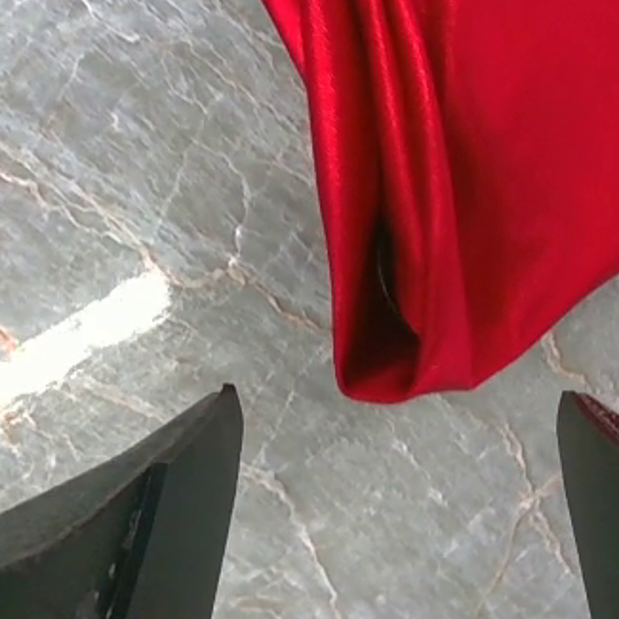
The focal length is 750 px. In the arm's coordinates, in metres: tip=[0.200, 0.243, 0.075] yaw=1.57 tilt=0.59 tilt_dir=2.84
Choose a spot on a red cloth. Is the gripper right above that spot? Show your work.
Red cloth: pixel (566, 50)
Spot straight below the gripper: (375, 356)
Offset right in the image ≈ 0.055 m
Offset up in the image ≈ 0.069 m
Image right, in the arm's axes = (cos(yaw), sin(yaw)) = (cos(1.57), sin(1.57)) = (0.001, 1.000)
Image up, in the arm's axes = (-sin(yaw), cos(yaw)) = (-1.000, 0.001)
Move = offset right × image right + offset up × image up = 0.055 × (0.001, 1.000) + 0.069 × (-1.000, 0.001) = (-0.069, 0.055) m
Target = tip + move = (0.200, 0.243) + (-0.069, 0.055) = (0.131, 0.298) m
Distance to move = √((-0.069)² + 0.055²) = 0.088 m
Lined up (within 0.02 m)? 0.088 ≥ 0.02, so no
